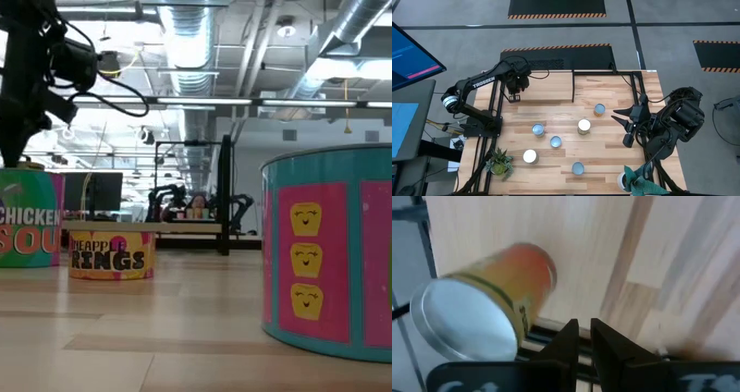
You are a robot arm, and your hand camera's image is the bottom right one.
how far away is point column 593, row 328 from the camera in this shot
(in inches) 3.7 in
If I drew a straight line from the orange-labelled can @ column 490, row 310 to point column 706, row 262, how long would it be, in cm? 22.9 cm
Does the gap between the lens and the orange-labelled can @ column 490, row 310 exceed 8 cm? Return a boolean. true
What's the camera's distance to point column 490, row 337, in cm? 10.7 cm
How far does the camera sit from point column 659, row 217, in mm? 187 mm
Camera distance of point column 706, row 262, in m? 0.198 m
